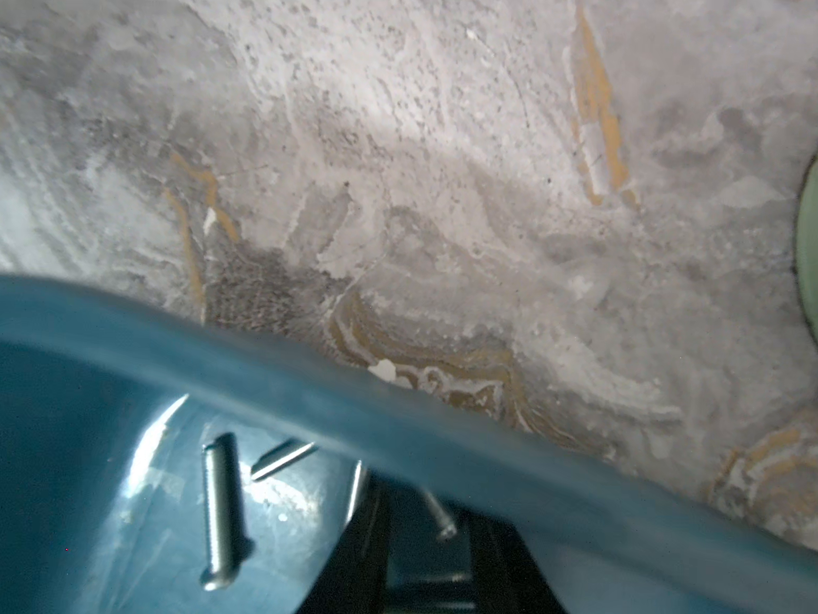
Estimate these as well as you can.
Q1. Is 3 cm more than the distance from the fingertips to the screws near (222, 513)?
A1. no

